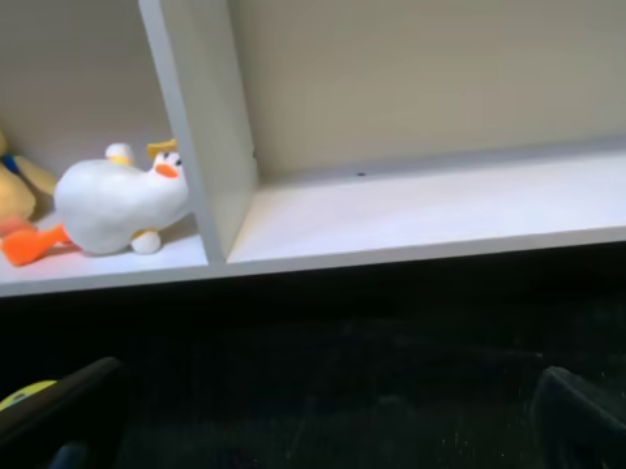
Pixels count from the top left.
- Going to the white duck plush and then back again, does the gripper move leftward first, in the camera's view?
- Yes.
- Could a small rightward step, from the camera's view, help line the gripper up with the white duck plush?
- No.
